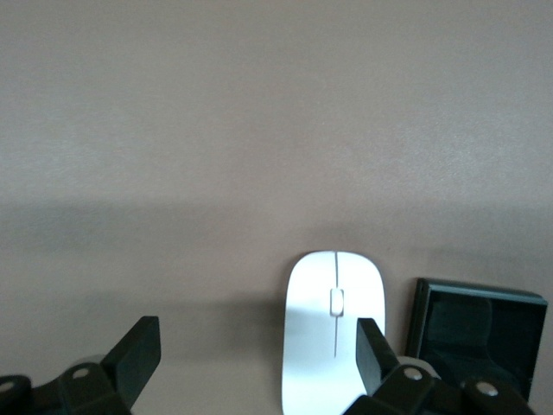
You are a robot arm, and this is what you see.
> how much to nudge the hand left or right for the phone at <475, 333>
right 12.6 centimeters
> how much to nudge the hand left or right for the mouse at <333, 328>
right 4.0 centimeters
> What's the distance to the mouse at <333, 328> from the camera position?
about 18.1 centimeters
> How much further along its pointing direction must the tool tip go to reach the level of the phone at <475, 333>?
about 3.0 centimeters
